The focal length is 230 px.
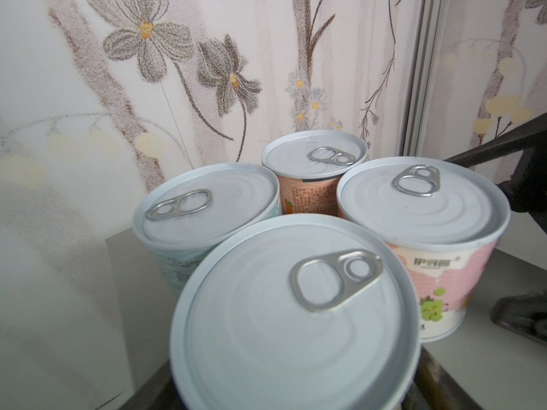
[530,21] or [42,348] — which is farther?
[530,21]

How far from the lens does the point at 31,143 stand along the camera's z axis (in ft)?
0.877

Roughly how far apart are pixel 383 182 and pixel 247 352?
98mm

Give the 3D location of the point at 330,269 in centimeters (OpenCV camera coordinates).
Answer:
(2.1, 2.2, 8.0)

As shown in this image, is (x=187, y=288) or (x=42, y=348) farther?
(x=42, y=348)

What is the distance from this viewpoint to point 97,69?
0.890 feet

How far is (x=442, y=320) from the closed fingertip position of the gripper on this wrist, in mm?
68

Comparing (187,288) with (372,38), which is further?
(372,38)

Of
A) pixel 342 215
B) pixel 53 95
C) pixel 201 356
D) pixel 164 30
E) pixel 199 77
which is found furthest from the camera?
pixel 199 77

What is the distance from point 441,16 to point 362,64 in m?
0.236

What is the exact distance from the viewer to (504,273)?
12.4 cm

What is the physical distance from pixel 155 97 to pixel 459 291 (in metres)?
0.352

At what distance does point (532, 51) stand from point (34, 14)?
747 millimetres

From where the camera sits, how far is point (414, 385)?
66 mm

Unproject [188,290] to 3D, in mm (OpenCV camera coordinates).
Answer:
(-27, 26, 81)

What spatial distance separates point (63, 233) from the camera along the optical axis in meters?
0.308

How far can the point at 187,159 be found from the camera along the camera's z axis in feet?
1.163

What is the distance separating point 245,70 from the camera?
1.157ft

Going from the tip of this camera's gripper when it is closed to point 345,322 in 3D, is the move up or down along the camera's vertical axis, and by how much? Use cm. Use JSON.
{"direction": "up", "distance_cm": 1.8}

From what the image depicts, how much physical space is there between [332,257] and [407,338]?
33 mm

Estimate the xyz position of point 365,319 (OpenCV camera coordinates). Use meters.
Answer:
(0.027, 0.031, 0.064)

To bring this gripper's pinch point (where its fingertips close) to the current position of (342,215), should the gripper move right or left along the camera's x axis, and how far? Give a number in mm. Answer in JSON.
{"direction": "right", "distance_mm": 22}

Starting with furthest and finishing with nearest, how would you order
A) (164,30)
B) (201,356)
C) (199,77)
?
(199,77) → (164,30) → (201,356)

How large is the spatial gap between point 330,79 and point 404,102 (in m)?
0.307

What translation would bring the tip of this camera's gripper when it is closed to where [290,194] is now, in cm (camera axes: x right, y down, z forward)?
(0.0, -5.6, 4.6)

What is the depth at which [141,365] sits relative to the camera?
130 mm

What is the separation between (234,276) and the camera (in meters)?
0.083
